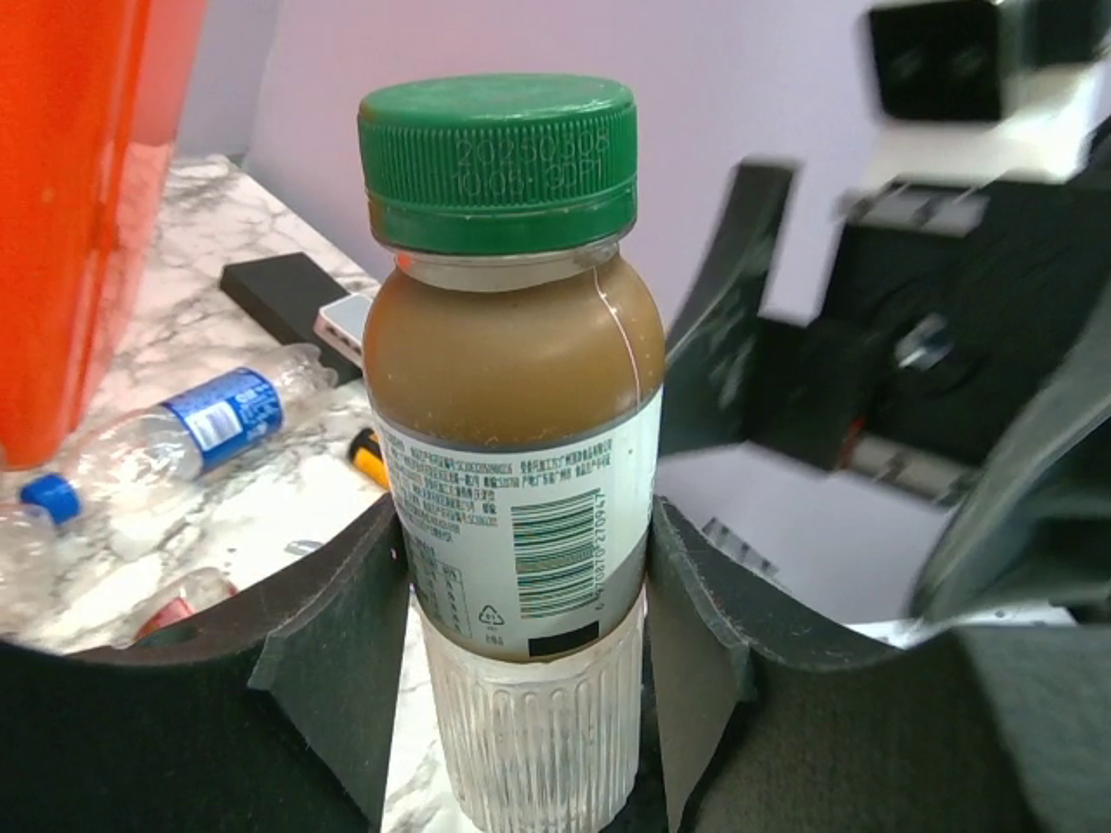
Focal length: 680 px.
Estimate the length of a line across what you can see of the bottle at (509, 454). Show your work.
True size ≈ 4.5 cm
Edge pixels: (386, 457), (655, 451)
Size in pixels = √((655 − 386)² + (457 − 451)²) = 269 px
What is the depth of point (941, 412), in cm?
20.9
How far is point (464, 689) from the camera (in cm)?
13.6
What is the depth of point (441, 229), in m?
0.089
